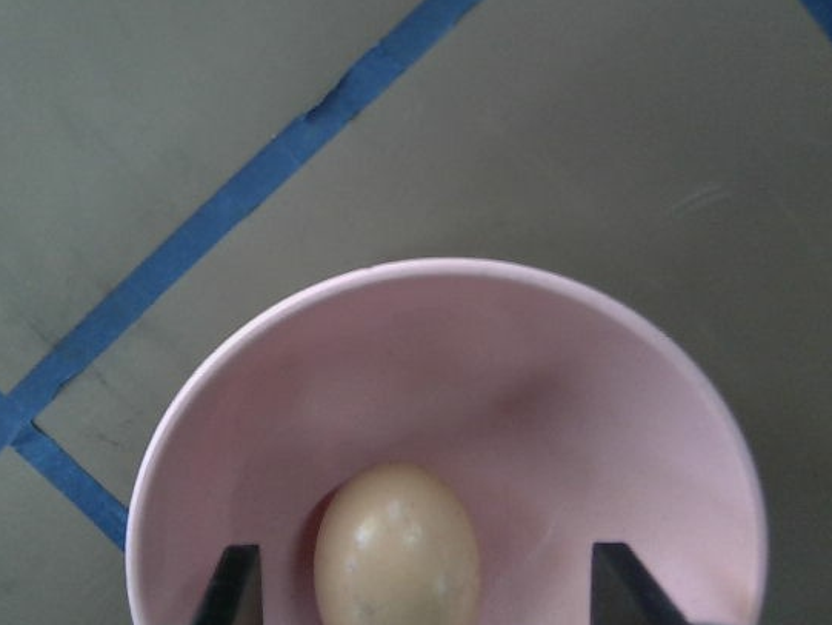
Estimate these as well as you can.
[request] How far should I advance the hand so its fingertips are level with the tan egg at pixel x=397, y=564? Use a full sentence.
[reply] In the gripper's forward direction, the gap from the tips to the tan egg at pixel x=397, y=564 measures 10 millimetres.
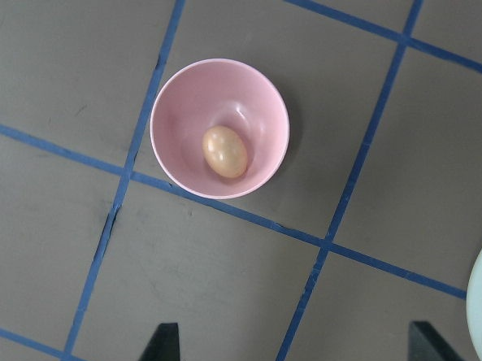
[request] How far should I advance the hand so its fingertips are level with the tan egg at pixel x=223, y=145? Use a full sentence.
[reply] In the gripper's forward direction, the gap from the tips to the tan egg at pixel x=223, y=145 measures 230 millimetres.
